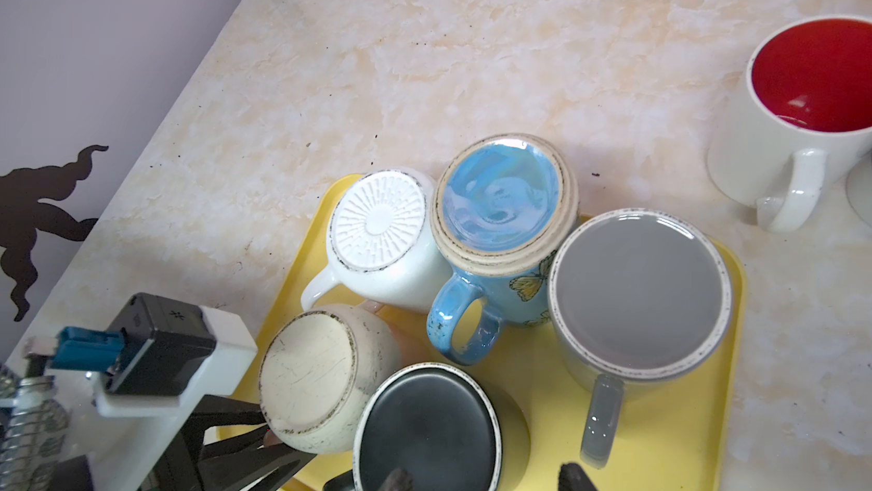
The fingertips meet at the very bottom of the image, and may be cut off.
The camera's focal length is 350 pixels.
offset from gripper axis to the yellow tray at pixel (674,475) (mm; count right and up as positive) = [123, -113]
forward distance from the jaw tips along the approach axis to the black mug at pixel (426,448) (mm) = 62
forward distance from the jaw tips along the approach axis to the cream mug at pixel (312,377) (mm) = 102
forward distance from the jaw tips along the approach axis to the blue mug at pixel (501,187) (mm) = 133
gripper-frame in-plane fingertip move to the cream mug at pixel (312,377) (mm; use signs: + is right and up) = [-99, -52]
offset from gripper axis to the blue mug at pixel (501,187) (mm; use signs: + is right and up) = [12, 46]
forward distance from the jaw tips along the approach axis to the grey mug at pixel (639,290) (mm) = 75
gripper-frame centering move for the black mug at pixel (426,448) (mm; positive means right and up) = [-27, -61]
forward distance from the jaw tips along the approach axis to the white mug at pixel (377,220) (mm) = 173
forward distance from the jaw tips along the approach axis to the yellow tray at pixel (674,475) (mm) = 84
